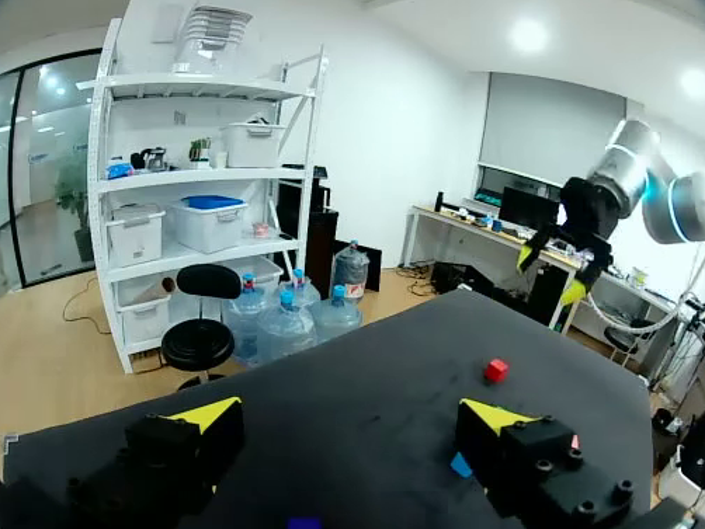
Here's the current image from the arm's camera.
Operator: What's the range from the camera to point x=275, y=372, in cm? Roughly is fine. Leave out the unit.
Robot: 43
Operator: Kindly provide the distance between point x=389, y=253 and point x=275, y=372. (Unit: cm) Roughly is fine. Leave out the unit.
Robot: 249
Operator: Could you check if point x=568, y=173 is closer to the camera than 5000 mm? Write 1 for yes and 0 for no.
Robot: 1
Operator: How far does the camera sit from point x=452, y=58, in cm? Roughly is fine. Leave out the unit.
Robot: 248
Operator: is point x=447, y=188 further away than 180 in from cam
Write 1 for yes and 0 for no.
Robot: 0
